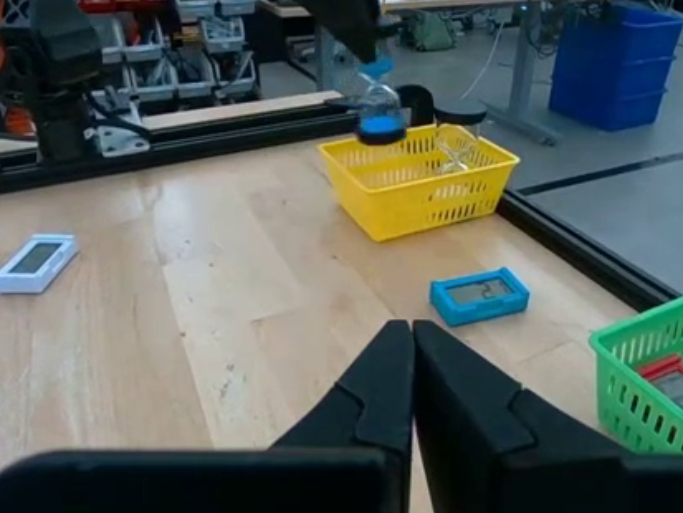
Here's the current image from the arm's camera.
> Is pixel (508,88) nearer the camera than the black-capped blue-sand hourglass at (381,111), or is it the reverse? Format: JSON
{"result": "black-capped blue-sand hourglass at (381,111)"}
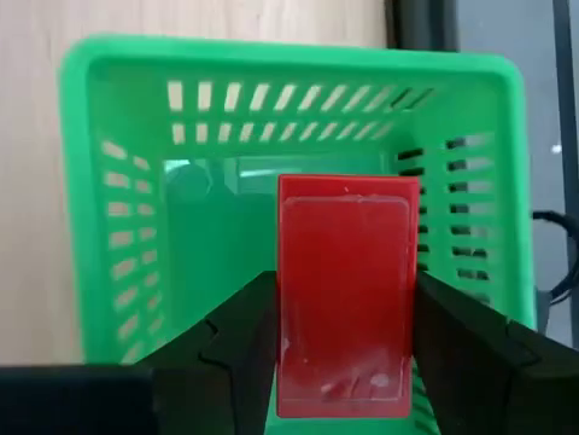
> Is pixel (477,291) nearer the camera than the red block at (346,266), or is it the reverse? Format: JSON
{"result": "red block at (346,266)"}
